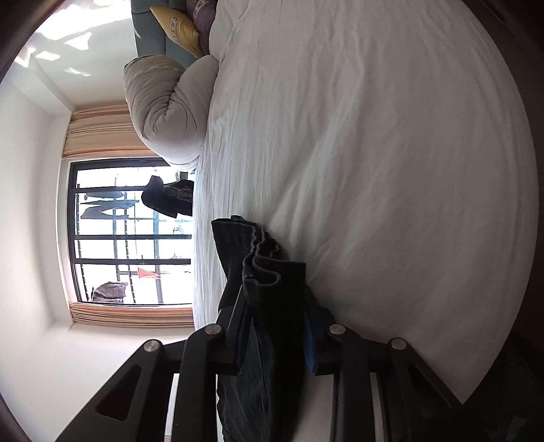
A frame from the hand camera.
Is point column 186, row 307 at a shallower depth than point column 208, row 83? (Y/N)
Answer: N
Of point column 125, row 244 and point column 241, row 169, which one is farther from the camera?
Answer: point column 125, row 244
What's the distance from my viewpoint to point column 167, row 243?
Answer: Depth: 7.9 ft.
